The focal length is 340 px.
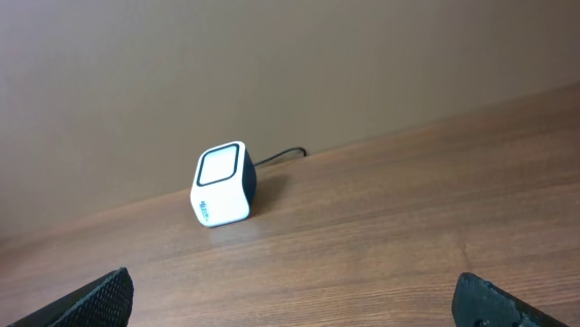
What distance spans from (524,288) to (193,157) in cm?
58.0

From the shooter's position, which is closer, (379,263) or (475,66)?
(379,263)

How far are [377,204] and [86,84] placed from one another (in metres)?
0.576

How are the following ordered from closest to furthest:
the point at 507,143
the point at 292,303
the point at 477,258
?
1. the point at 477,258
2. the point at 292,303
3. the point at 507,143

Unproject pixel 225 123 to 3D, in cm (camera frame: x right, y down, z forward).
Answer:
(-12.4, -7.6, 63.9)

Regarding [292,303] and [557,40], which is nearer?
[292,303]

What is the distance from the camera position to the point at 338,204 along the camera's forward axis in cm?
46.2

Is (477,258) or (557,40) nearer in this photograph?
(477,258)

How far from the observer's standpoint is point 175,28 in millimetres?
566

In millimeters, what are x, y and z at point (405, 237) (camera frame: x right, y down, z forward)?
(125, 81, 361)

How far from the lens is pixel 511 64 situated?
1.745 ft

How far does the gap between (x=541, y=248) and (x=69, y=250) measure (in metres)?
0.753

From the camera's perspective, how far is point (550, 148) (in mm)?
409

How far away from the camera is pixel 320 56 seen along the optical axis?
0.561 meters

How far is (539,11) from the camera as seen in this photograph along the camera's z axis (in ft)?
1.619

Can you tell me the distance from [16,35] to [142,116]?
0.831 ft

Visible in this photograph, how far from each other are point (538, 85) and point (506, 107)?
6.6 centimetres

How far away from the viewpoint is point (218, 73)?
59.4cm

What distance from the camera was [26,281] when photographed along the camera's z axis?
1.954ft

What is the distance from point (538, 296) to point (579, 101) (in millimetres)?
374

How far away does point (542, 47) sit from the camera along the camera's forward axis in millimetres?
515

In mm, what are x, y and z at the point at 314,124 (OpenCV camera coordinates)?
(46, -72, 619)

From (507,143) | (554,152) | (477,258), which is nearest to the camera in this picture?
(477,258)
